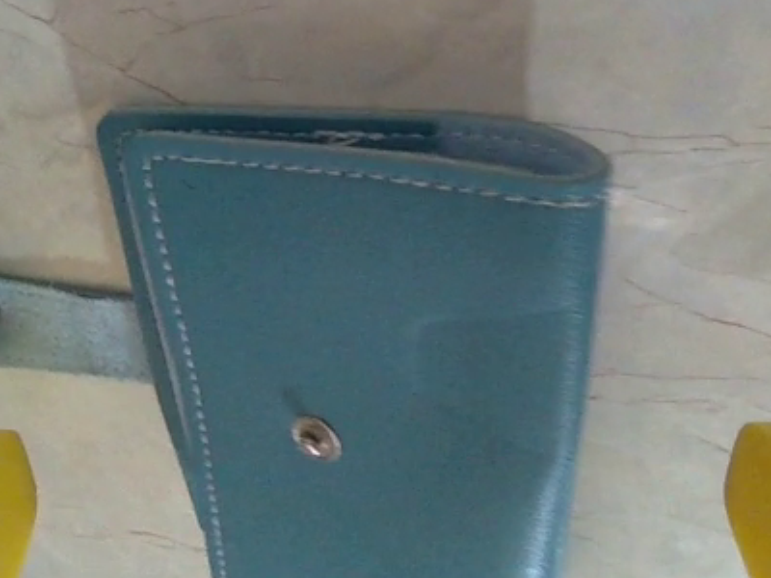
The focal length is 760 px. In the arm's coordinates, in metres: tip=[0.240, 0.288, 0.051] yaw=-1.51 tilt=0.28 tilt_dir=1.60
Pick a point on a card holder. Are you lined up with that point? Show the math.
Card holder: pixel (363, 286)
Spot straight below the gripper: (414, 363)
Gap right in the picture ≈ -0.007 m
Gap up in the picture ≈ 0.011 m
Picture right, in the arm's axes = (cos(yaw), sin(yaw)) = (cos(-1.51), sin(-1.51)) = (0.061, -0.998)
Picture up, in the arm's axes = (-sin(yaw), cos(yaw)) = (0.998, 0.061)
Move = gap right · picture right + gap up · picture up = -0.007 · (0.061, -0.998) + 0.011 · (0.998, 0.061) = (0.011, 0.008) m
Goal = tip + move = (0.240, 0.288) + (0.011, 0.008) = (0.251, 0.296) m
Length of the move = √(0.011² + 0.008²) = 0.014 m
Lined up (within 0.02 m)? 0.014 < 0.02, so yes
